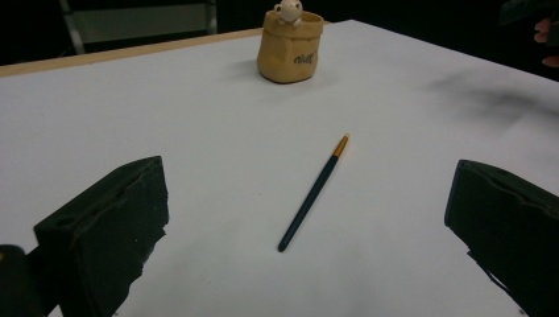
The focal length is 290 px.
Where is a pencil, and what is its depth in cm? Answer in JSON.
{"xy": [328, 168], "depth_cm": 24.3}
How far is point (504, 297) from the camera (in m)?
0.170
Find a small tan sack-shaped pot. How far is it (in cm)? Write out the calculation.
Location: (288, 53)
Endpoints: (261, 42), (317, 51)
Size in the image = √((317 − 261)² + (51 − 42)²) = 57 px
True size ≈ 7.4 cm
Distance = focal length × true size / size in the image = 290 × 7.4 / 57 = 37.6 cm
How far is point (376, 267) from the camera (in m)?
0.177
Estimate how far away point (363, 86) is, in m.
0.401
